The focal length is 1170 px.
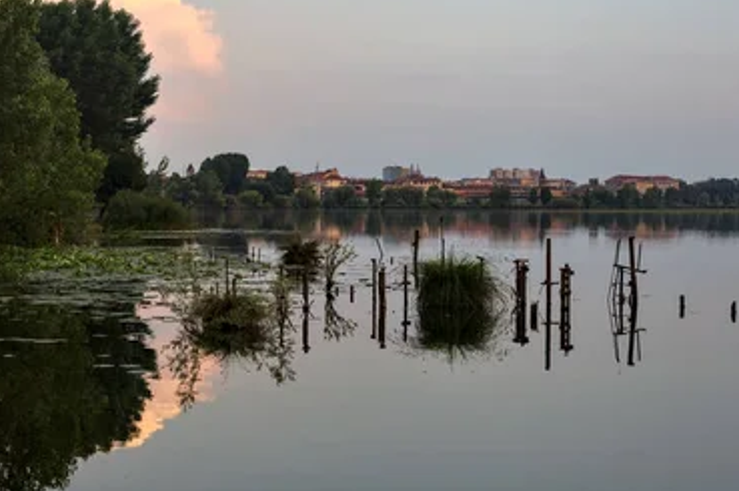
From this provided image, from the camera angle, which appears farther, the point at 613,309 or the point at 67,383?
the point at 613,309

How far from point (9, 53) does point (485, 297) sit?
18.3 meters

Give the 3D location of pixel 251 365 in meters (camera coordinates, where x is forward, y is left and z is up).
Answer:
(27.26, 2.76, -2.81)

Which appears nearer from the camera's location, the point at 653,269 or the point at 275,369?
the point at 275,369

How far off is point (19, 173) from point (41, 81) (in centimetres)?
1325

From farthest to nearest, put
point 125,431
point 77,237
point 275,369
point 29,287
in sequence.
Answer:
point 77,237
point 29,287
point 275,369
point 125,431

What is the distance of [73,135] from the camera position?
6304 cm

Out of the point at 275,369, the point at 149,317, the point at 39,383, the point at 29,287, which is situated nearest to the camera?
the point at 39,383

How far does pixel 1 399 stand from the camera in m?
21.1

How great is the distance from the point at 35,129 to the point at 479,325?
17.3m

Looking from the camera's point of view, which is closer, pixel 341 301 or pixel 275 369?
pixel 275 369

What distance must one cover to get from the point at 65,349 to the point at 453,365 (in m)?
9.31

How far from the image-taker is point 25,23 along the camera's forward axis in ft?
133

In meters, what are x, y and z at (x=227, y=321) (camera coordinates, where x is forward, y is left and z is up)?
(31.58, 3.86, -2.07)

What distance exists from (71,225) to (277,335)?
34459mm

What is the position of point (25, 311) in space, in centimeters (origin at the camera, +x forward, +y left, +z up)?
(3416, 1019, -196)

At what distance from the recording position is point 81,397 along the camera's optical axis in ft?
71.7

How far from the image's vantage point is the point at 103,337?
2992cm

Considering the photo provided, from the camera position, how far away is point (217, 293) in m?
32.5

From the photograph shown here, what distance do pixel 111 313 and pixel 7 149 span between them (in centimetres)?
880

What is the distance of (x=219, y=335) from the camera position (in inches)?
1234

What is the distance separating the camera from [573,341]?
34.2 metres

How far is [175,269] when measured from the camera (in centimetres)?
4969
